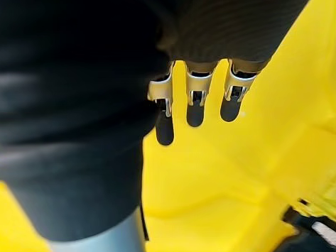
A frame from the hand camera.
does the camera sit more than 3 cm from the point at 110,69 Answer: Yep
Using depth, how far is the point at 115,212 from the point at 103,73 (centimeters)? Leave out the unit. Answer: 4
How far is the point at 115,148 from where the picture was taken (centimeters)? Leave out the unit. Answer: 6
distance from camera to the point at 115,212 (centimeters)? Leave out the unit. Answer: 7
